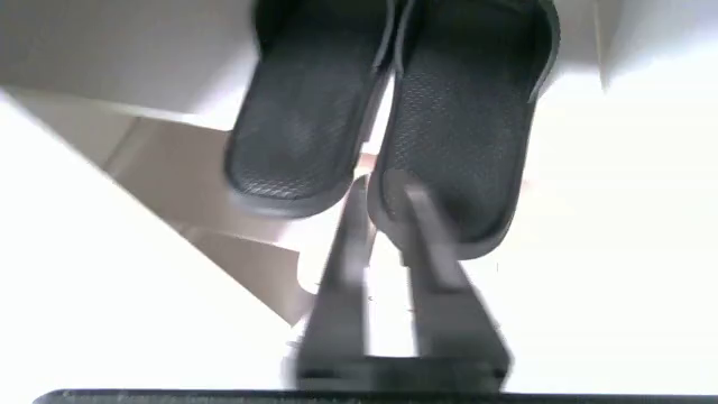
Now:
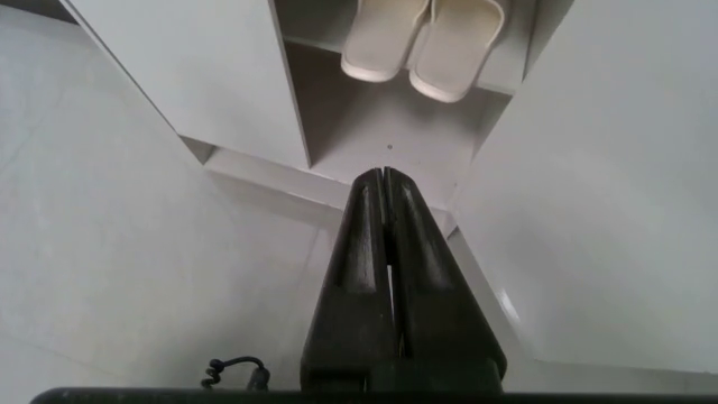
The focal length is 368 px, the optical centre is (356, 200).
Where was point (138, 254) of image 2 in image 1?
out of view
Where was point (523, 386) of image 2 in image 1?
out of view
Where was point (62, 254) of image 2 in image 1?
out of view
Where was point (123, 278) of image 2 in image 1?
out of view
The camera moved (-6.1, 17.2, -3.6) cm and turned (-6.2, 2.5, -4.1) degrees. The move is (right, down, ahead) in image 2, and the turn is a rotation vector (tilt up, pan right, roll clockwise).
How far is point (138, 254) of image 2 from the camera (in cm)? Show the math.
Match in image 1: out of view, so can't triangulate
Depth ≈ 75.7 cm
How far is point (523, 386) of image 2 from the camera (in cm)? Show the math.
Match in image 1: out of view, so can't triangulate
Depth ≈ 63.8 cm
